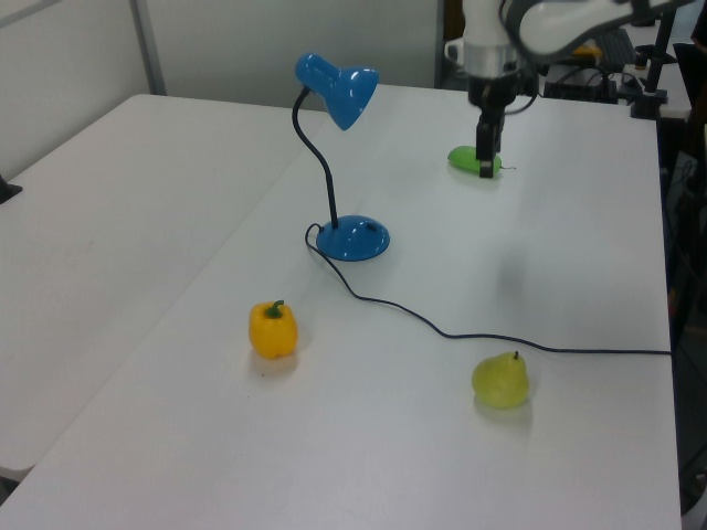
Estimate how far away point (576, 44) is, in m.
0.862
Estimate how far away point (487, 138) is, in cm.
103.6
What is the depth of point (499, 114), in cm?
108.7
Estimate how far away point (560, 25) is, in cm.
84.2
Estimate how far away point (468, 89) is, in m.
1.049
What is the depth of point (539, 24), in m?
0.846
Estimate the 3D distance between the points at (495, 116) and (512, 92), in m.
0.043
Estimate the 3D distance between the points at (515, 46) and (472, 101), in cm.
15.7
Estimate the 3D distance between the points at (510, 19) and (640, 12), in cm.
15.5
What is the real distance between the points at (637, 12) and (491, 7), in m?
0.200
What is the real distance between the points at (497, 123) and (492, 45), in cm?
13.3
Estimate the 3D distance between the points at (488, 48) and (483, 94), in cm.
7.6
